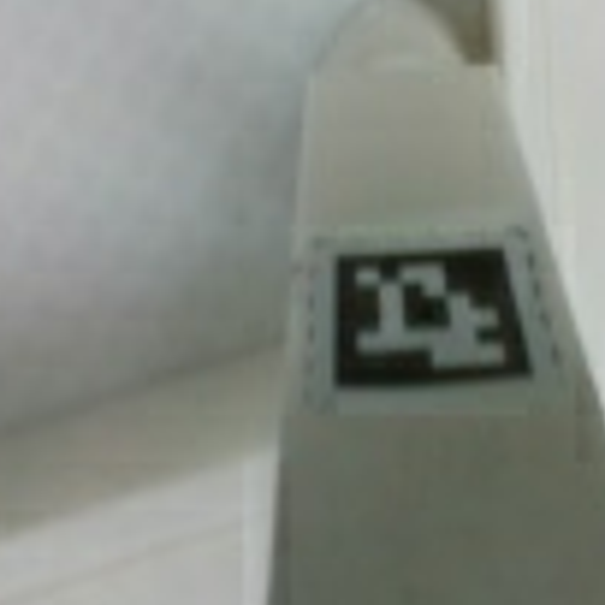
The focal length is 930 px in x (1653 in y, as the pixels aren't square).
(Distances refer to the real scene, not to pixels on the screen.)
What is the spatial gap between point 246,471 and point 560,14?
0.07m

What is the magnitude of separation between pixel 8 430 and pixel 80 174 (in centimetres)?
3.5

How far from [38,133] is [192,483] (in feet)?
0.16

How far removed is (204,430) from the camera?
0.580ft

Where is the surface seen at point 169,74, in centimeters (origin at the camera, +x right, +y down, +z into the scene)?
(-2.5, -2.4, 18.1)

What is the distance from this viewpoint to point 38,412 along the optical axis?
0.644ft

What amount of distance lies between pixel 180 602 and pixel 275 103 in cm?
5.5

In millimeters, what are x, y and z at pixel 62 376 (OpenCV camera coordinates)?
(-48, 8, 194)

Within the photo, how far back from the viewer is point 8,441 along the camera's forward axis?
0.19m

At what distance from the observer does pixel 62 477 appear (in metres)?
0.18

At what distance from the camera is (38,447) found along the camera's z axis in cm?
19.0

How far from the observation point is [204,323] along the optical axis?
0.19 metres

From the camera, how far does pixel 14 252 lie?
18.9 centimetres

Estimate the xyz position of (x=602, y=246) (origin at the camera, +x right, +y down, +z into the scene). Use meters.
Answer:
(0.051, -0.005, 0.156)

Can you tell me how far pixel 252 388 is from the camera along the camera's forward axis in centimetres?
18.2

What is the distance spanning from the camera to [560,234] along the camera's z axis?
0.16m
